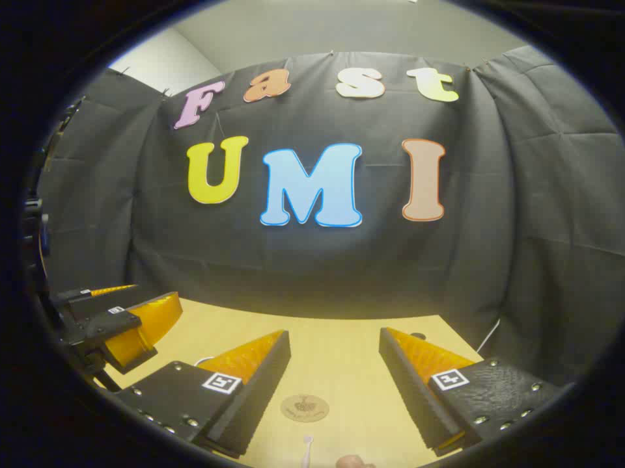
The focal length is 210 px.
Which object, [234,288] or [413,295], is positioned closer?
[413,295]

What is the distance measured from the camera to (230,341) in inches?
19.84

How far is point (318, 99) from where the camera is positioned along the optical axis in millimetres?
690

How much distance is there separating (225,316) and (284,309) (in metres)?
0.230

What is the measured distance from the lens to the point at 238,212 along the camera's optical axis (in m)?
0.788

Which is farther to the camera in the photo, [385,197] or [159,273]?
[159,273]

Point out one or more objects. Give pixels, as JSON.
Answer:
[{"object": "toothbrush", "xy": [308, 442]}, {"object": "coaster", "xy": [304, 408]}]

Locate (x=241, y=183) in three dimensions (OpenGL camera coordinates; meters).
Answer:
(-0.284, 0.227, -0.785)

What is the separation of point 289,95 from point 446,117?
0.651 m

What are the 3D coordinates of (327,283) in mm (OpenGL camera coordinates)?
(49, -195, -706)

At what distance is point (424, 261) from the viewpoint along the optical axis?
61.2cm

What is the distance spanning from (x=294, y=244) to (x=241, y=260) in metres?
0.236

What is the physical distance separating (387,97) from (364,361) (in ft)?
3.312

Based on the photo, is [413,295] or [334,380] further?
[413,295]

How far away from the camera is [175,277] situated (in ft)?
2.702

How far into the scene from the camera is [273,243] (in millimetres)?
753

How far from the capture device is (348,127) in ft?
2.166

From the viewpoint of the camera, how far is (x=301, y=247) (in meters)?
0.721
